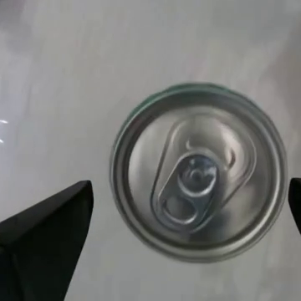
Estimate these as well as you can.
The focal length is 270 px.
**i need the depth for the green can seen at (198, 170)
Answer in cm. Roughly is fine. Return JSON.**
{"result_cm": 21}

**quick check: the green can seen at (198, 170) left or right of the tool tip
Return JSON.**
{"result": "right"}

